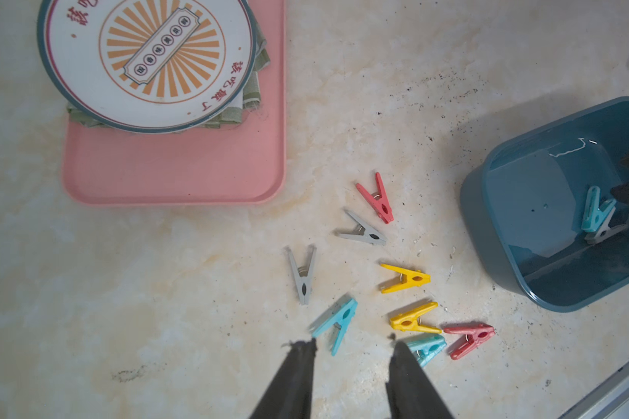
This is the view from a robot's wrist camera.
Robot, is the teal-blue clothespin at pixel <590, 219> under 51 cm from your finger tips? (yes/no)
Yes.
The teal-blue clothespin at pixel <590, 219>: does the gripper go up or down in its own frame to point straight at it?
Down.
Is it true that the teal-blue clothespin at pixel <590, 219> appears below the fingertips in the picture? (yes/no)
No.
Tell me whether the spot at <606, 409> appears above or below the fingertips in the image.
Below.
